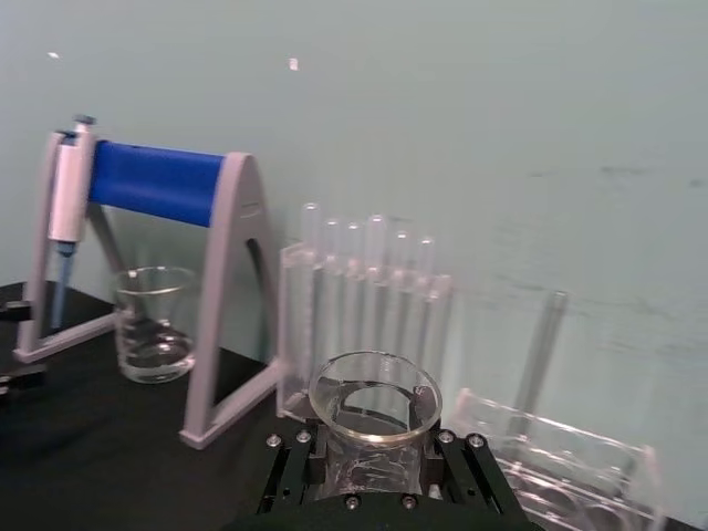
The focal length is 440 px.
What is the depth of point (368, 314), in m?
0.450
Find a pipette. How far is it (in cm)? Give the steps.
Pixel: (74, 160)
Edges: (52, 326), (81, 116)
Size in the image = √((81 − 52)² + (326 − 116)²) = 212 px
Actual size ≈ 22.9 cm
Depth = focal length × actual size / size in the image = 440 × 22.9 / 212 = 47.5 cm
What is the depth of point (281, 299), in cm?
42.3
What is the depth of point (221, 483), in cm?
37.3
